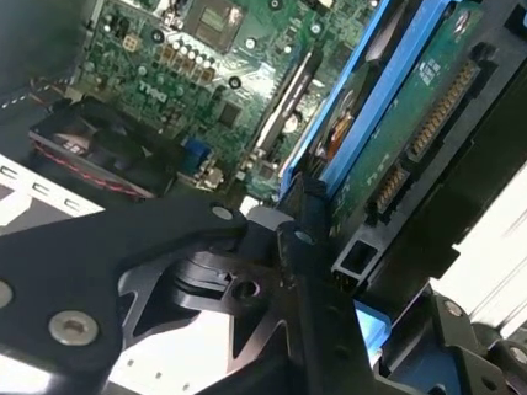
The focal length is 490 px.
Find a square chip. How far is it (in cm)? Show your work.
Location: (214, 17)
Edge pixels: (191, 6), (237, 33)
Apparent size = sqrt((237 - 191)^2 + (33 - 6)^2) = 53 px
Actual size ≈ 4.2 cm
Distance = focal length * actual size / apparent size = 490 * 4.2 / 53 = 38.8 cm
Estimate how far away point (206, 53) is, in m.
0.420
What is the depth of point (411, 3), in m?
0.151
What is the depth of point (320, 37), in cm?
40.9
